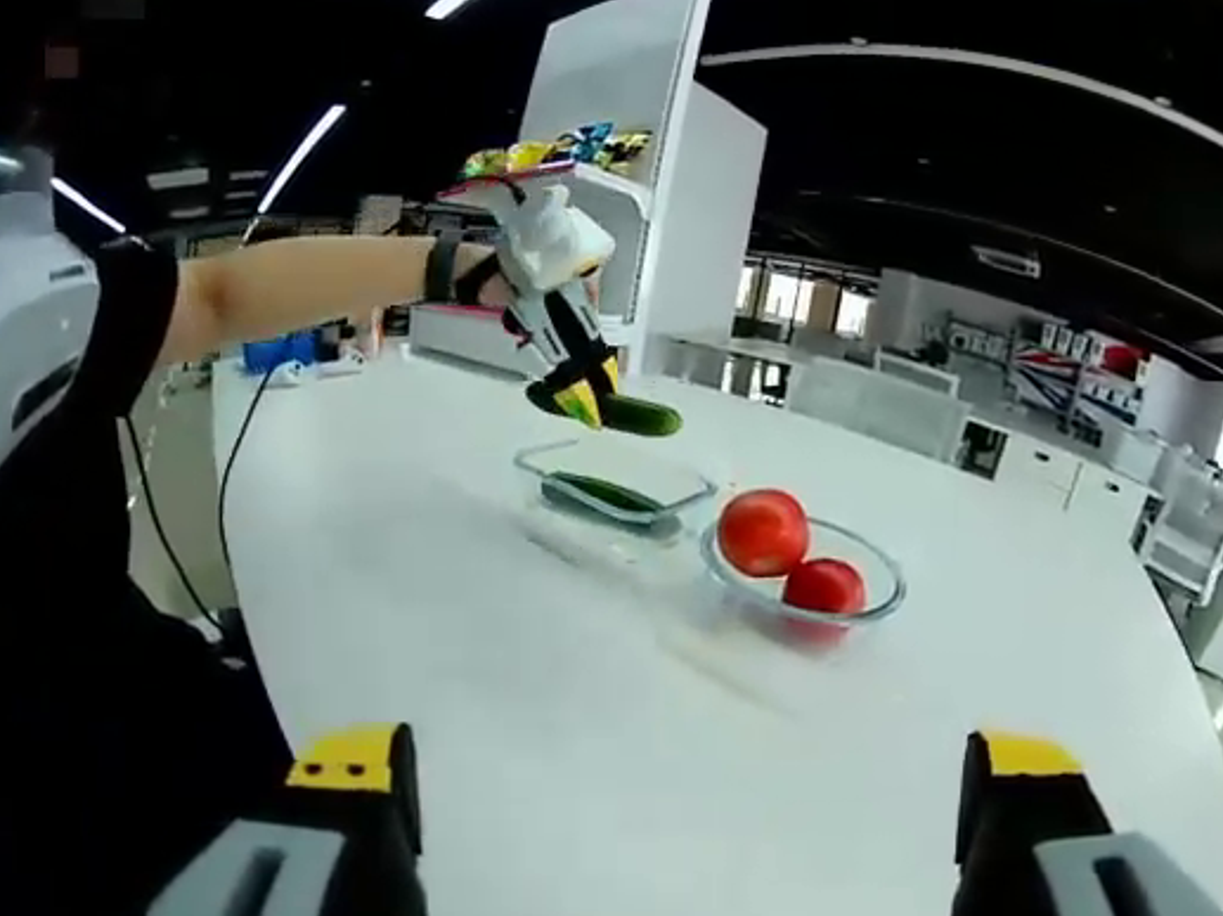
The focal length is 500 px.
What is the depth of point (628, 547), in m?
0.49
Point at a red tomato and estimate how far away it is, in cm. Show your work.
Pixel: (762, 524)
Endpoints: (717, 533), (807, 533)
Apparent span = 807 - 717 = 90 px
True span ≈ 7.3 cm
Depth = focal length * true span / apparent span = 500 * 7.3 / 90 = 40.6 cm
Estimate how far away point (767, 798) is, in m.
0.24
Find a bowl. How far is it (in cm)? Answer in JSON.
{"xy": [883, 590], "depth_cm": 39.0}
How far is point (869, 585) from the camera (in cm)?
40.7
